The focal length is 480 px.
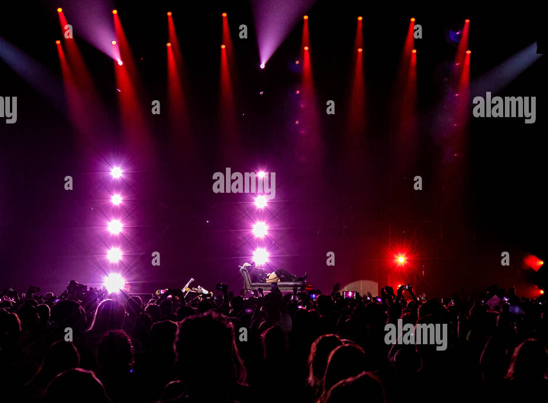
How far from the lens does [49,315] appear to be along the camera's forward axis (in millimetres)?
6957

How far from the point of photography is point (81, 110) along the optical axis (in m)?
20.0

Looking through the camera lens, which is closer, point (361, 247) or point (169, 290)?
point (169, 290)

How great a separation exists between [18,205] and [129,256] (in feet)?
16.3

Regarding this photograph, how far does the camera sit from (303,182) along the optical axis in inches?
829

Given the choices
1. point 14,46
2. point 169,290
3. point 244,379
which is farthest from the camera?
point 14,46

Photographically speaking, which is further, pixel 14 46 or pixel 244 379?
pixel 14 46

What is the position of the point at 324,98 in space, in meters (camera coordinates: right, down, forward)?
(2.12, -4.41, 20.77)

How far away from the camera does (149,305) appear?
25.2ft

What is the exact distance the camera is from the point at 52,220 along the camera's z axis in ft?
64.3

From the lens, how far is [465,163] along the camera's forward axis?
808 inches

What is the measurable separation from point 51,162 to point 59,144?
2.69ft

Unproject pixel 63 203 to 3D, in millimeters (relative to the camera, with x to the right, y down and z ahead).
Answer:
(-8854, 86, 19686)

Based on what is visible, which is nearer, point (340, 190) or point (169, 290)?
point (169, 290)

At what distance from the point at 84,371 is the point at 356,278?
62.8ft

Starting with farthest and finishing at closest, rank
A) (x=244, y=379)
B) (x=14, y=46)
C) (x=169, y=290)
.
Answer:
(x=14, y=46) → (x=169, y=290) → (x=244, y=379)

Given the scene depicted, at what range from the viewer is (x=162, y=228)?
2051 cm

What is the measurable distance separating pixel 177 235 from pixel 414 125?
11.2m

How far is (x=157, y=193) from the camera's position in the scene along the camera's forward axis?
20.5 meters

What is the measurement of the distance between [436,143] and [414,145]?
0.89 metres

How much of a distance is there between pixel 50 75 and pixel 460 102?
17040mm

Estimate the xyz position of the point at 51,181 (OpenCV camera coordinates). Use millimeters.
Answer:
(-9289, -815, 19504)

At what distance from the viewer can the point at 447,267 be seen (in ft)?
65.9
